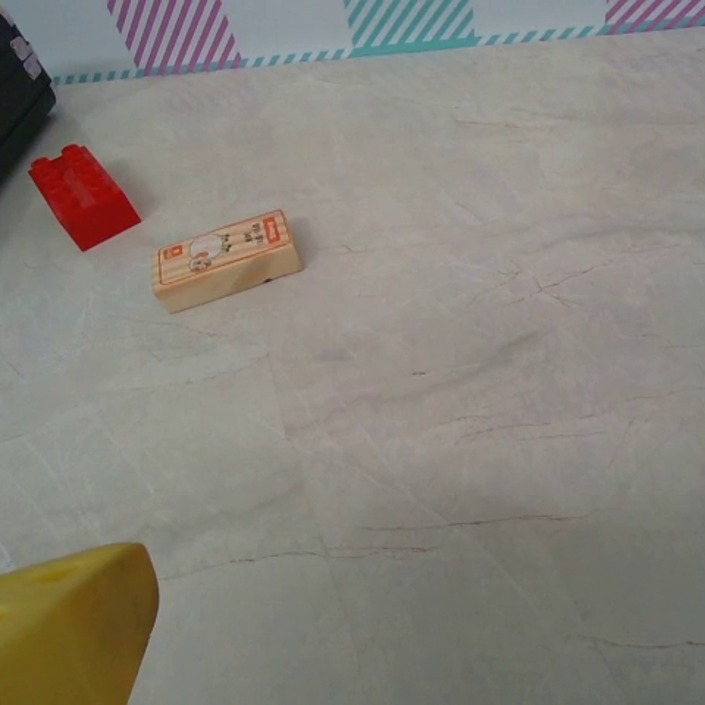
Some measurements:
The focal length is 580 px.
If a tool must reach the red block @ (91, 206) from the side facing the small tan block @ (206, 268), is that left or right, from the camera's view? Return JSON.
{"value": "right"}
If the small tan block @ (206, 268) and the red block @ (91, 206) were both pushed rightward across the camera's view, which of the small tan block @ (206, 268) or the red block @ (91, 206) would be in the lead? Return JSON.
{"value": "the small tan block"}
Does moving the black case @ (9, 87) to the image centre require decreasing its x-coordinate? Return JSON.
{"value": "no"}
